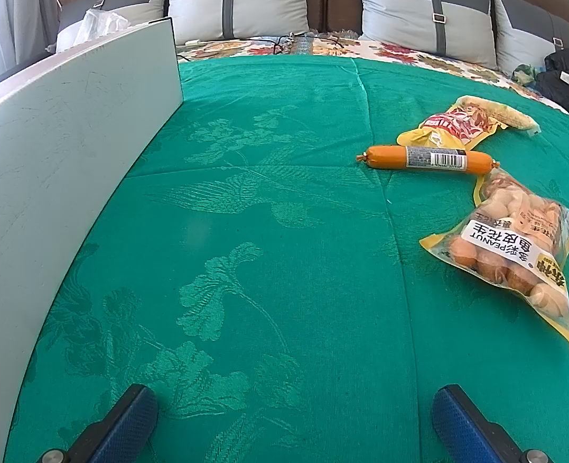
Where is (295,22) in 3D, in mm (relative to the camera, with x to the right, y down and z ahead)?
(34, -785, 1031)

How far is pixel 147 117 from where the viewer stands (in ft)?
0.81

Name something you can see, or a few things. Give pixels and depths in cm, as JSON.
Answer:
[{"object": "green bedspread", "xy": [289, 274], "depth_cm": 14.6}, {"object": "pale packet", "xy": [511, 116], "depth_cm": 28.2}, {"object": "yellow-red pouch", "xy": [453, 129], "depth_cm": 22.8}, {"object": "orange sausage", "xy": [426, 159], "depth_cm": 19.9}, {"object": "peanut bag", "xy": [511, 248], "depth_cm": 12.8}]

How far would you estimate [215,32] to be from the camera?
1042 mm

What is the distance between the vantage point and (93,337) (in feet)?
0.40

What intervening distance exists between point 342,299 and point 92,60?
0.20 m

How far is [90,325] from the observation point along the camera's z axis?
0.13 meters

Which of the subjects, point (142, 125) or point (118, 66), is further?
point (142, 125)

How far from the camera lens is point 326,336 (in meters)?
0.12

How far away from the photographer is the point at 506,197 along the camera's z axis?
154mm

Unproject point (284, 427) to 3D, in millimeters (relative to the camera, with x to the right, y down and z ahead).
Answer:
(0, 66, 96)

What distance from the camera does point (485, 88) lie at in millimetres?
436

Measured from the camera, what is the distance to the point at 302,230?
0.551ft

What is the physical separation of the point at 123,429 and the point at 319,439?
0.07m

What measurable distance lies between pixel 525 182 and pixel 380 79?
24.1 centimetres

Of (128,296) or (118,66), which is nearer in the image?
(128,296)

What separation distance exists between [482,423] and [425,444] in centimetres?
2.7
